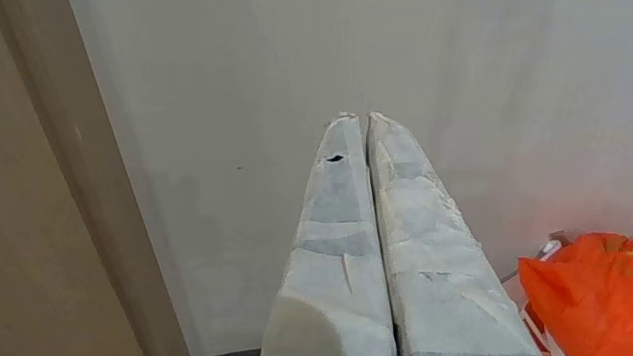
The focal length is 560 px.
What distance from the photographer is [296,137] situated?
0.626 metres

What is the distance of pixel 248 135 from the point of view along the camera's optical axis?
617mm

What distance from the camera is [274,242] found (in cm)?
74.1

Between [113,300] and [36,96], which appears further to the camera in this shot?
[113,300]

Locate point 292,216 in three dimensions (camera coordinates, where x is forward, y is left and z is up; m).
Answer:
(0.710, 0.031, -0.048)

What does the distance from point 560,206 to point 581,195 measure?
1.21 inches

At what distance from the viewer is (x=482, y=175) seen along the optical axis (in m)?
0.699

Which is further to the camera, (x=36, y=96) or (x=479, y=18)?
(x=479, y=18)

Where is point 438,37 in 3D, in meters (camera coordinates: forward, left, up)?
(0.561, -0.125, 0.144)

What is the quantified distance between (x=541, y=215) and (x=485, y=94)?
0.788 feet

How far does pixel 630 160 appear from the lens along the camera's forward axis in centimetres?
71.2

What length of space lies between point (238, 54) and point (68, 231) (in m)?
0.229

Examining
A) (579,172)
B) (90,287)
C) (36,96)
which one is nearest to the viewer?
(36,96)

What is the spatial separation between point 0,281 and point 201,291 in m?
0.325

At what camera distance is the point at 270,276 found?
785mm

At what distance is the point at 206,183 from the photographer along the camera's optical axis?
2.158 feet

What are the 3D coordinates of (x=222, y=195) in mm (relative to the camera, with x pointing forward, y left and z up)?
(671, 113, -20)

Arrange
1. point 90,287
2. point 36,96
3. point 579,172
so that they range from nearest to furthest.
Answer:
point 36,96 < point 90,287 < point 579,172

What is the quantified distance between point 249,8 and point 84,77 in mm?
166

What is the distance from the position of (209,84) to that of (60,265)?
0.223 meters

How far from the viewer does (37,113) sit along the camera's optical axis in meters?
0.382

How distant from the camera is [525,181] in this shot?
0.717 meters
